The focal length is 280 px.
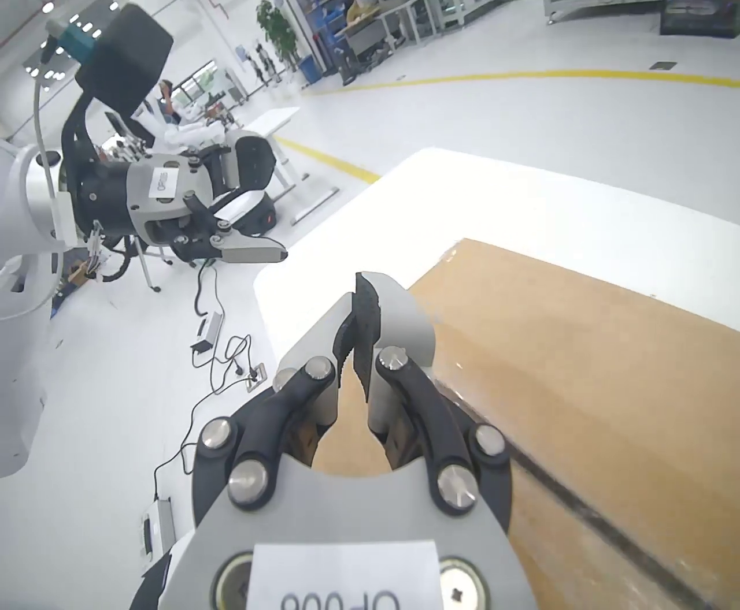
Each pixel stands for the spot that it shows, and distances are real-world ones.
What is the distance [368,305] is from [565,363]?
0.12 m

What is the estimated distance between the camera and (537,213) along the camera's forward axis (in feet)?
1.39

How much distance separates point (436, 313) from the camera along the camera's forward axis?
7.90 inches

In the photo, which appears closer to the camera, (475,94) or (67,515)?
(67,515)

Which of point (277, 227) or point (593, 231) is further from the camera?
point (277, 227)

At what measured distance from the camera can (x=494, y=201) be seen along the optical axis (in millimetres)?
485

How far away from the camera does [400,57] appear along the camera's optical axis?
371.7 centimetres

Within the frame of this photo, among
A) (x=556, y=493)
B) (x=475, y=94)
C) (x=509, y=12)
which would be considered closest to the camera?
(x=556, y=493)

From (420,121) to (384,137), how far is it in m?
0.32

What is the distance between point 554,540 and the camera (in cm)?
10.4

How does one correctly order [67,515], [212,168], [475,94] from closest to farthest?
1. [212,168]
2. [67,515]
3. [475,94]

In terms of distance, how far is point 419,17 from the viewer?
3568 mm

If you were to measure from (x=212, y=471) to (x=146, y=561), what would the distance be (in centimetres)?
149.4

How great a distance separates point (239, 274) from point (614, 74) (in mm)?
2775

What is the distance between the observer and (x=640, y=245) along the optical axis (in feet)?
1.03

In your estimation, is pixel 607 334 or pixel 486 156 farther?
pixel 486 156

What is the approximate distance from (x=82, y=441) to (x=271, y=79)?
6.25 meters

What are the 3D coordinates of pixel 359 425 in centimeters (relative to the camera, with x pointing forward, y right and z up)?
(17.7, 0.1, -8.4)

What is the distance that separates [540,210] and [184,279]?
267.1 cm

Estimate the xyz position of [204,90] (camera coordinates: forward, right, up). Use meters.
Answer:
(4.974, -2.850, 3.858)

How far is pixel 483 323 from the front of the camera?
0.591 ft

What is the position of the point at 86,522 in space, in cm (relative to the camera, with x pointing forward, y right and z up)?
(125.4, -136.7, -115.1)

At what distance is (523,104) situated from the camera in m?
1.71
